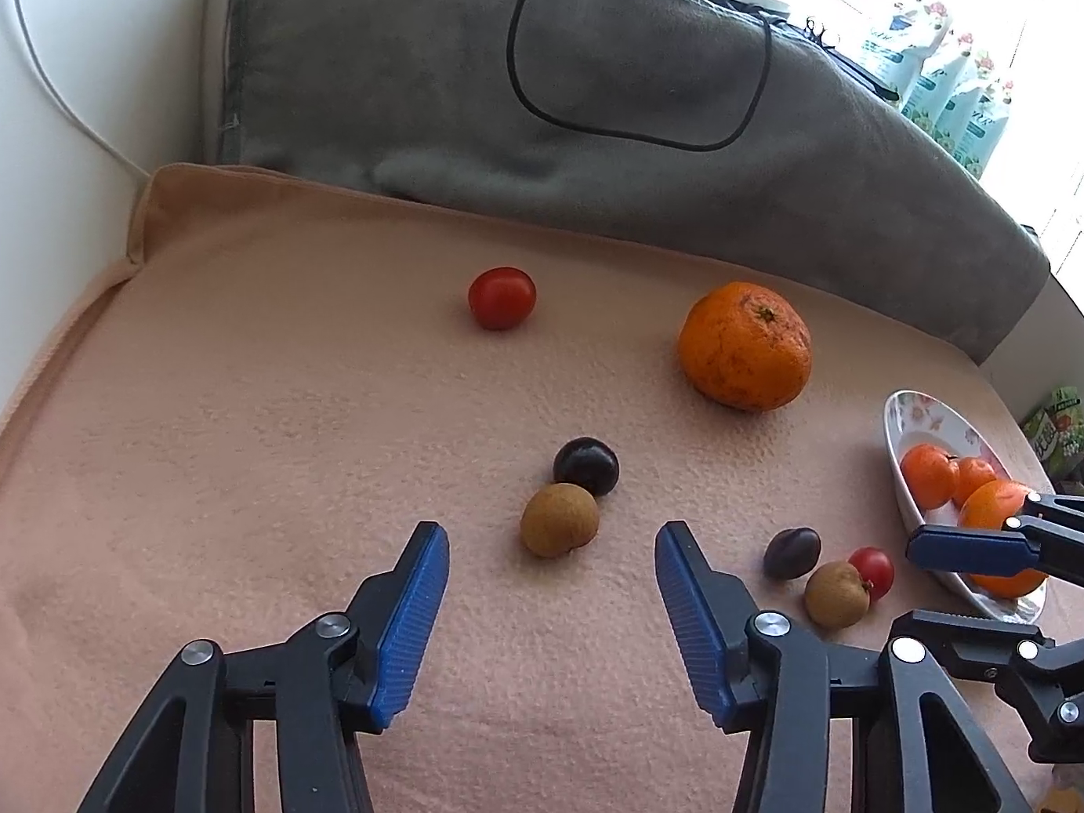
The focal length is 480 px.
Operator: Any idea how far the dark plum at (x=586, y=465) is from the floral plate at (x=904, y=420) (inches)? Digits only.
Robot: 9.0
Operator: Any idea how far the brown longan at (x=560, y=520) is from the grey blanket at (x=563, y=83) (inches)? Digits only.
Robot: 9.2
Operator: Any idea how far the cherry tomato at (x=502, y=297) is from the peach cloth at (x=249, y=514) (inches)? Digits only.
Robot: 5.8
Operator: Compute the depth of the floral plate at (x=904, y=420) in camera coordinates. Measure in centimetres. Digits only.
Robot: 25.2
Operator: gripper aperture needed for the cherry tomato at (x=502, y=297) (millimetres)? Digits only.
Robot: 34
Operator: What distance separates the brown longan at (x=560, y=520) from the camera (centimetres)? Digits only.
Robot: 15.6
